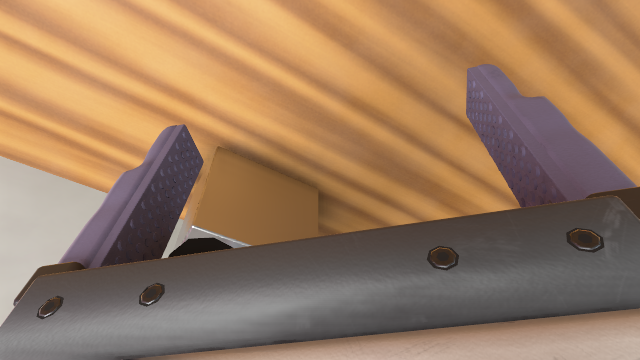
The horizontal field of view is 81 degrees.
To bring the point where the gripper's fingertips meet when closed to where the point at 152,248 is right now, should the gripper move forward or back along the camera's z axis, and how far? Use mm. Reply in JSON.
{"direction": "back", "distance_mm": 33}

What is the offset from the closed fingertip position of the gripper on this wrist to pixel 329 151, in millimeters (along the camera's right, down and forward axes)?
(7, 0, 171)

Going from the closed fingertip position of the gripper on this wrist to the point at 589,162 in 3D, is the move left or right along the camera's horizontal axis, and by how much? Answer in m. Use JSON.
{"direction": "right", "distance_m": 0.060}

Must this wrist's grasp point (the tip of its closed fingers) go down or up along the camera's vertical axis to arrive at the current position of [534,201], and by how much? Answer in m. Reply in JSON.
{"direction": "down", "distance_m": 0.030}

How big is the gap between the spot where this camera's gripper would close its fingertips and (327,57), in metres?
0.13

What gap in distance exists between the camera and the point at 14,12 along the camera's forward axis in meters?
0.24

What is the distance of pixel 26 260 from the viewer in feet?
3.34

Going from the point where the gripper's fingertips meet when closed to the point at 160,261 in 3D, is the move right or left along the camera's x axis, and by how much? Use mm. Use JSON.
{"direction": "left", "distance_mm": 32}

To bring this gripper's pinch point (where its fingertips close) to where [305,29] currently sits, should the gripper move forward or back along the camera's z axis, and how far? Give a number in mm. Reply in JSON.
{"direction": "forward", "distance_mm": 101}

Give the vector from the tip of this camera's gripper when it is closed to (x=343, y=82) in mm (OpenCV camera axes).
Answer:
(16, -48, 127)

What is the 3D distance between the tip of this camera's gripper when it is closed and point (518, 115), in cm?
7.1

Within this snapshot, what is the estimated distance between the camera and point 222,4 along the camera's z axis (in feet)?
0.79

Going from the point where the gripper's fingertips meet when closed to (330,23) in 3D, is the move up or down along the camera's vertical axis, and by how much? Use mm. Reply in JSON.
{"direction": "up", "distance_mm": 80}

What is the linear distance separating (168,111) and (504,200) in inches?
12.41

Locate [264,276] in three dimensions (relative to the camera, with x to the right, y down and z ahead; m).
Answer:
(-0.009, 0.017, 0.064)

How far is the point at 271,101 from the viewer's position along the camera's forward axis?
289 mm

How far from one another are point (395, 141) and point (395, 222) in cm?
10.4

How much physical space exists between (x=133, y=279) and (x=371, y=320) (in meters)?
0.05

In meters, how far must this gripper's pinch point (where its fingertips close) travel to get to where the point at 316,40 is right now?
0.13

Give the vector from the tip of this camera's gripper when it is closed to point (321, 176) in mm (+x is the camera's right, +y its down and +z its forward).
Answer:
(0, 21, 190)
